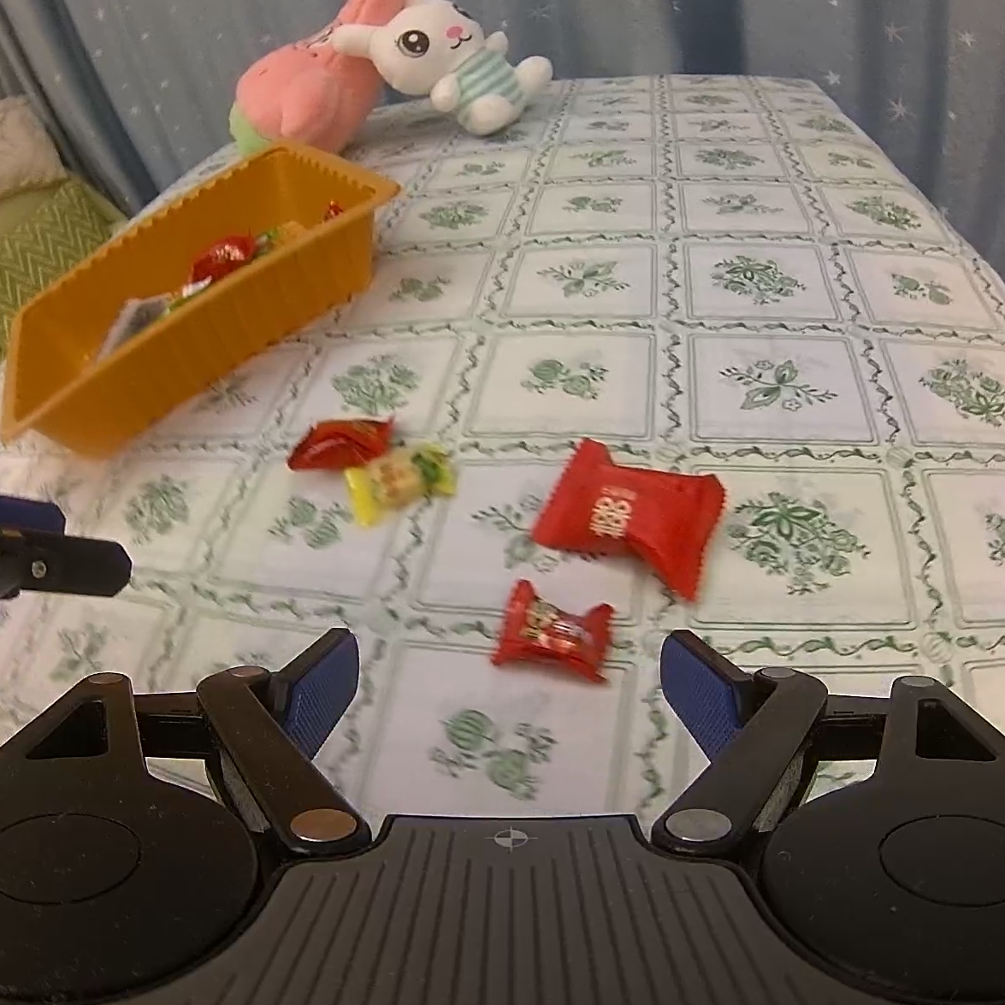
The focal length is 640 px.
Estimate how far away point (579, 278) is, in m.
0.355
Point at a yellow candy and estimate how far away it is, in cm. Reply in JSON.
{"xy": [400, 482], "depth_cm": 26.3}
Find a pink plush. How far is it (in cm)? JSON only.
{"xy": [307, 93], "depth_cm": 46.4}
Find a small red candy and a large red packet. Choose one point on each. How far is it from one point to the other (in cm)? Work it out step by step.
Small red candy: pixel (555, 633), depth ≈ 20.2 cm
Large red packet: pixel (627, 512), depth ≈ 21.7 cm
Gap across the image ≈ 4.6 cm
Depth gap = 21.7 − 20.2 = 1.5 cm
Straight-line distance = √(gap across the image² + depth gap²) = √(4.6² + 1.5²) = 4.8 cm
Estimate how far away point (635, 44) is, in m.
0.603
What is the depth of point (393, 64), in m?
0.477
